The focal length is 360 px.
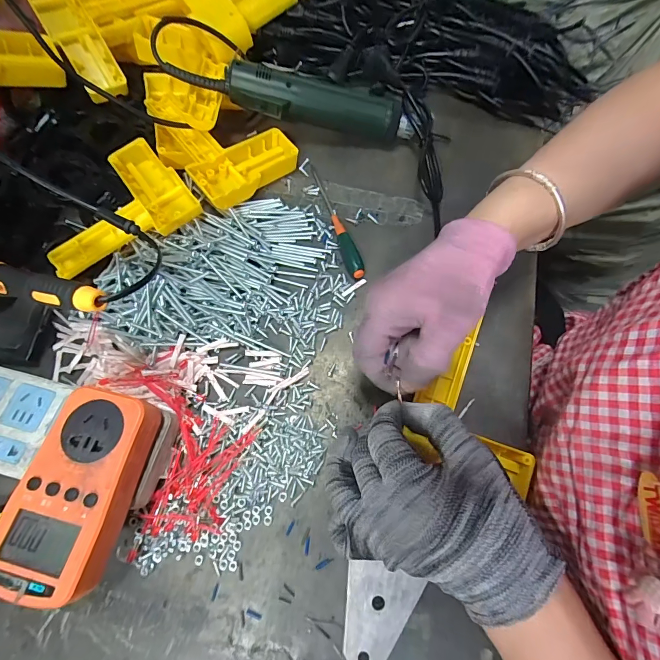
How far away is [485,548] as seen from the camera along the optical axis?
7.13 inches

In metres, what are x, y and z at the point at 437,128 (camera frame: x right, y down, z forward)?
(0.131, -0.247, 0.440)

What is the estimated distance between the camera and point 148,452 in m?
0.265

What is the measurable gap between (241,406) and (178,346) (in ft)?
0.261

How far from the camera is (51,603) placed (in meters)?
0.212

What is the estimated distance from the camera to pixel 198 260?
0.349 meters

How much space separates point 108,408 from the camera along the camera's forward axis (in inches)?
10.01

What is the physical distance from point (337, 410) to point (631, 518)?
206mm

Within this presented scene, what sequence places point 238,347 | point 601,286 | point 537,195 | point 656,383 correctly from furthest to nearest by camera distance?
point 601,286 → point 238,347 → point 537,195 → point 656,383

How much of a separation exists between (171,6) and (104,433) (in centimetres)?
47.7

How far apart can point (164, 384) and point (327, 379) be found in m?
0.147

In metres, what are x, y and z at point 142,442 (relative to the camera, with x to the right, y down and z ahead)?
(-0.137, 0.081, 0.259)

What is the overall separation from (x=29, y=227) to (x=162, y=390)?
0.235 m

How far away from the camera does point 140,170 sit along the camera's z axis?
395 millimetres

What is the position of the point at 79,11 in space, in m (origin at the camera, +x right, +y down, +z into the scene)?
(-0.279, -0.353, 0.396)

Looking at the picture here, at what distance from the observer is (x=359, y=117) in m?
0.397

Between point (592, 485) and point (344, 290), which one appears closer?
point (592, 485)

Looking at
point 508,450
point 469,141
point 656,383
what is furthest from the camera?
point 469,141

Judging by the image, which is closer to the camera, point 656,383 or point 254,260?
point 656,383

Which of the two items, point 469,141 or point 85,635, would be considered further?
point 469,141

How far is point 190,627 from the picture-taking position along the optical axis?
0.271 metres

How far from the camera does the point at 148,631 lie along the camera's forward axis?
272 millimetres

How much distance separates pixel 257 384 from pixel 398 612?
20.6 cm
